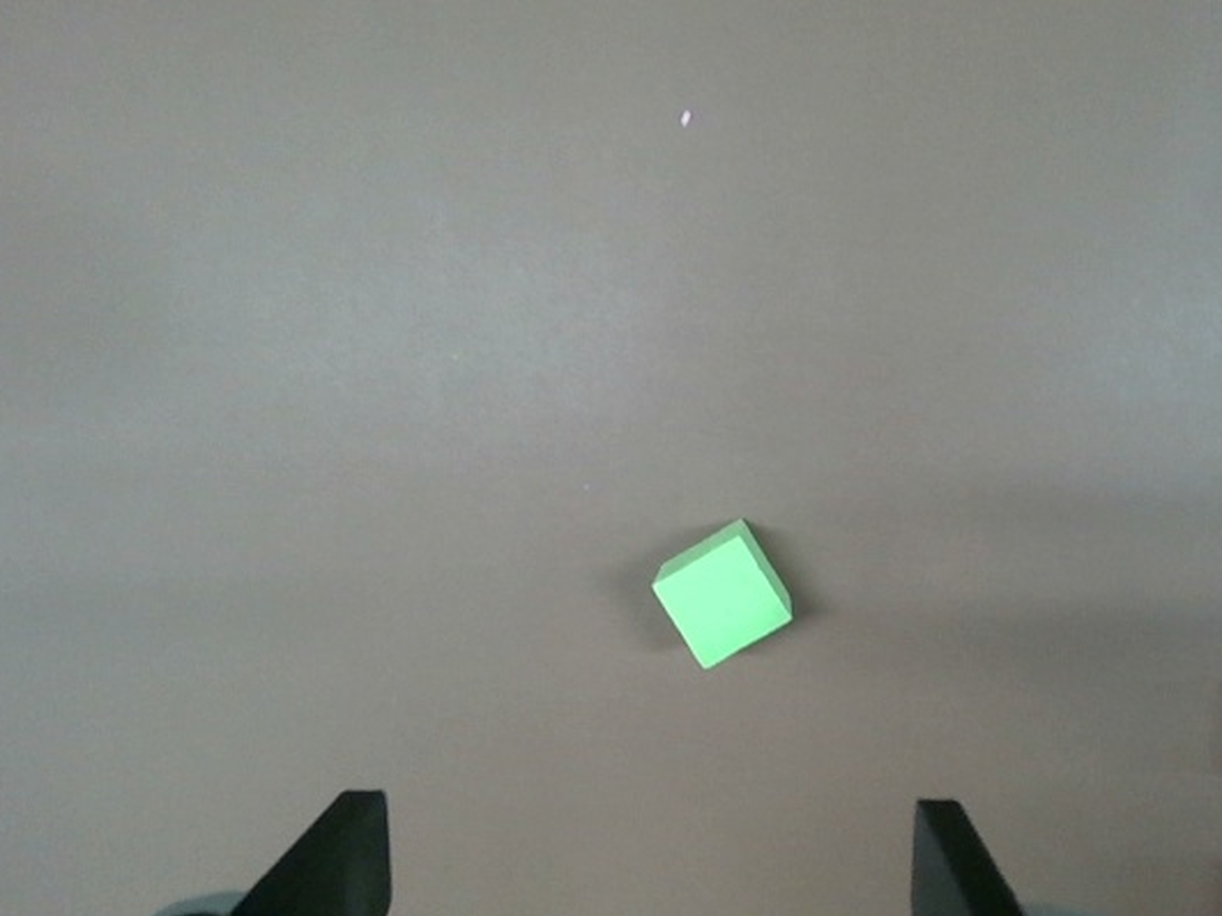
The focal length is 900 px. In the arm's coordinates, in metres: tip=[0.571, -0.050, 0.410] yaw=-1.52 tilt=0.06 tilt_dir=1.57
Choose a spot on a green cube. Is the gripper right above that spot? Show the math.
Green cube: pixel (726, 599)
Going straight down, the gripper lands at: (732, 561)
Gap right in the picture ≈ -0.004 m
Gap up in the picture ≈ -0.023 m
Picture right, in the arm's axes = (cos(yaw), sin(yaw)) = (cos(-1.52), sin(-1.52)) = (0.051, -0.999)
Picture up, in the arm's axes = (-sin(yaw), cos(yaw)) = (0.999, 0.051)
Move = gap right * picture right + gap up * picture up = -0.004 * (0.051, -0.999) + (-0.023) * (0.999, 0.051) = (-0.023, 0.003) m
Target = tip + move = (0.571, -0.050) + (-0.023, 0.003) = (0.548, -0.047) m
Distance to move = sqrt((-0.023)^2 + 0.003^2) = 0.023 m
Lined up (within 0.02 m)? 0.023 >= 0.02, so no
